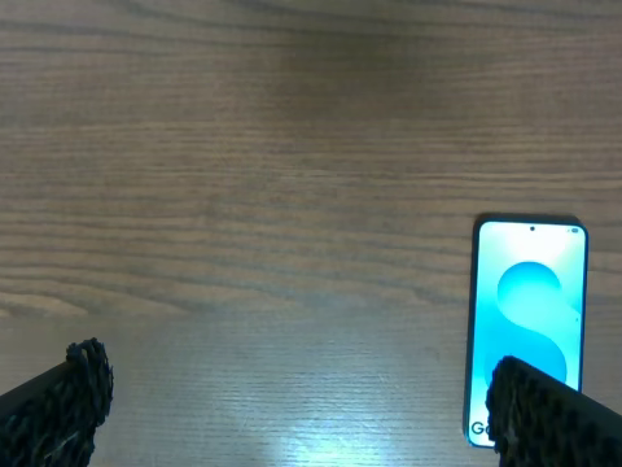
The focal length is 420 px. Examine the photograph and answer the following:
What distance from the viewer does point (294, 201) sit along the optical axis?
12.14 inches

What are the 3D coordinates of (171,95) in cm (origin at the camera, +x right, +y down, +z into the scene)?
(-10.5, -10.4, 31.3)

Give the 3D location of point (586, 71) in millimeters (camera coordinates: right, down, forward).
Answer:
(197, -116, 306)

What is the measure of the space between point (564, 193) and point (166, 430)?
33.6cm

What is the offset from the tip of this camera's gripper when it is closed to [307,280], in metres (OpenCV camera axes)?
(0.001, 0.000, 0.212)

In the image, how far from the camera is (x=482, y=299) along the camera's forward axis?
296 millimetres

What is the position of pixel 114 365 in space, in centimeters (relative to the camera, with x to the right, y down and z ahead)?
(-14.7, 9.8, 30.9)

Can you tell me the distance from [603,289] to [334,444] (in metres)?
0.220

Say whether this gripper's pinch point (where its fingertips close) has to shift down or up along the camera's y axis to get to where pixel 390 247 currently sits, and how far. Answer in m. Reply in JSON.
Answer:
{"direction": "up", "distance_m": 0.024}

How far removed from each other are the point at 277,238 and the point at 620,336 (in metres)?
0.252

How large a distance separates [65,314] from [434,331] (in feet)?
0.899

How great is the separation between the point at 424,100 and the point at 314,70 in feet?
0.274

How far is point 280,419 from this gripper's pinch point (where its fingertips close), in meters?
0.234

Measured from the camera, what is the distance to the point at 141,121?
1.026 feet

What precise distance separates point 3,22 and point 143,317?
254 millimetres

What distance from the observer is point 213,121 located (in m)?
0.311

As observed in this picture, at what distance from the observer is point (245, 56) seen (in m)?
0.312

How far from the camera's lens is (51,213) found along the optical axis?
0.312 metres

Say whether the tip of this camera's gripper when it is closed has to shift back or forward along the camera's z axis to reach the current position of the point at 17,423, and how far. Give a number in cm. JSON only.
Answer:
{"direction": "back", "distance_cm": 2.6}

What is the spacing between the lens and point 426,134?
307 mm

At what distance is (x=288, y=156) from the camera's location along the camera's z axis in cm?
30.9

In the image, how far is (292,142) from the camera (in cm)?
31.0
